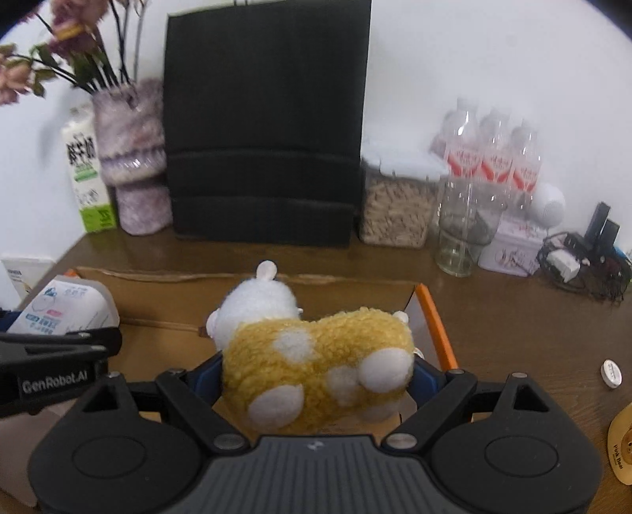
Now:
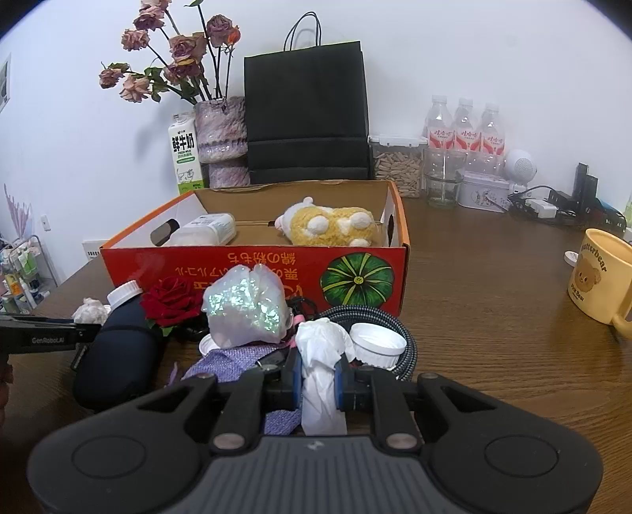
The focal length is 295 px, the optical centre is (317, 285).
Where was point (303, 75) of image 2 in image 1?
[263, 45]
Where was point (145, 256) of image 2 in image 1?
out of view
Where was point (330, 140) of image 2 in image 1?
[299, 158]
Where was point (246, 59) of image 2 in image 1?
[171, 19]
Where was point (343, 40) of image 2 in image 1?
out of view
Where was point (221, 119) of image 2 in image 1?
[127, 119]
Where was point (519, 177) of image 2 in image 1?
[544, 222]
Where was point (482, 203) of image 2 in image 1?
[506, 265]
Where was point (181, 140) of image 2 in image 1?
[78, 148]
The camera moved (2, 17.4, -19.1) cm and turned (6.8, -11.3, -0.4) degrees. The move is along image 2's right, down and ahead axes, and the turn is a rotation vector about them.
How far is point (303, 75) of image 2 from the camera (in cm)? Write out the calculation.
In image 1: (263, 45)
Lens distortion: too large to triangulate
Estimated depth ~ 47.0 cm
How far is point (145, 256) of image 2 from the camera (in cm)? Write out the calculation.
In image 1: out of view, so can't triangulate
Estimated depth ~ 25.9 cm
